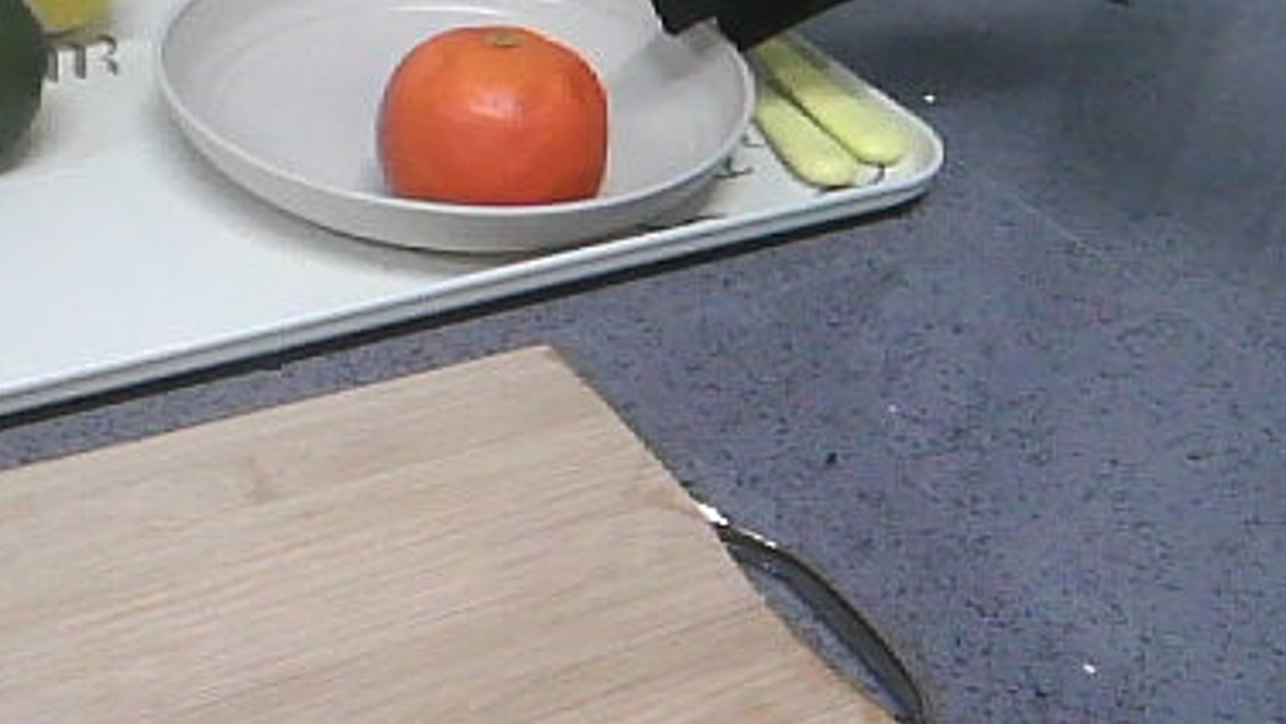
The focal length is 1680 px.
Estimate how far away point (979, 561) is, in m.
0.435
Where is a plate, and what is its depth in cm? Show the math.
Pixel: (276, 60)
Edges: (160, 70), (744, 124)
Span in the image = √((744 - 160)² + (124 - 70)²) = 586 px
Actual span ≈ 19.2 cm
Distance from the camera = focal length × actual span / span in the image = 1680 × 19.2 / 586 = 55.0 cm
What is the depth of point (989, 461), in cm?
46.9
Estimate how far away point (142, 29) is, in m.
0.616
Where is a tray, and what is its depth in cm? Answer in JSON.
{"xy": [94, 265], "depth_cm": 49.6}
